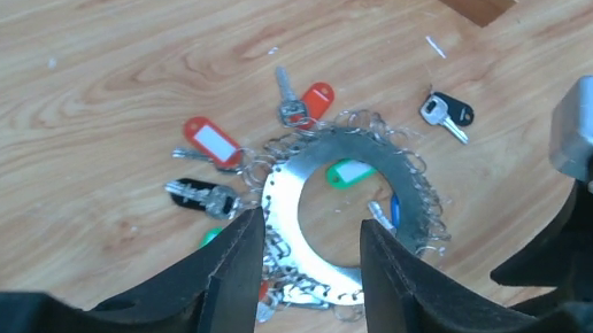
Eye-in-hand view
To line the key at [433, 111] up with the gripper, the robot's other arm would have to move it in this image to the left.
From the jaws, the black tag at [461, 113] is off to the right as seen in the photo.
